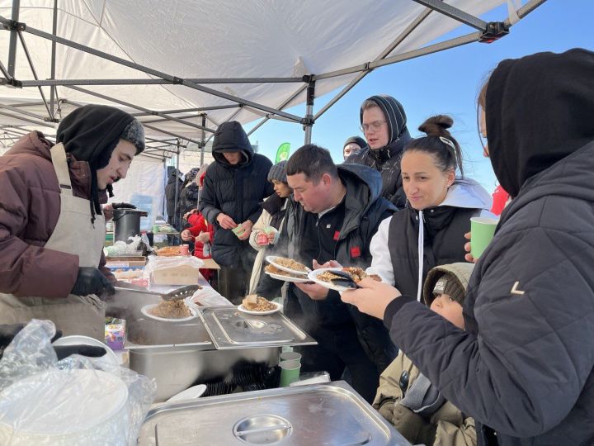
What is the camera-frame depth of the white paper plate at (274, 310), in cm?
189.6
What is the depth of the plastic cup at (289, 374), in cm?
142.7
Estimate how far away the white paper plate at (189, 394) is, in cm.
114.9
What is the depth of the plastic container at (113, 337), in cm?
177.8
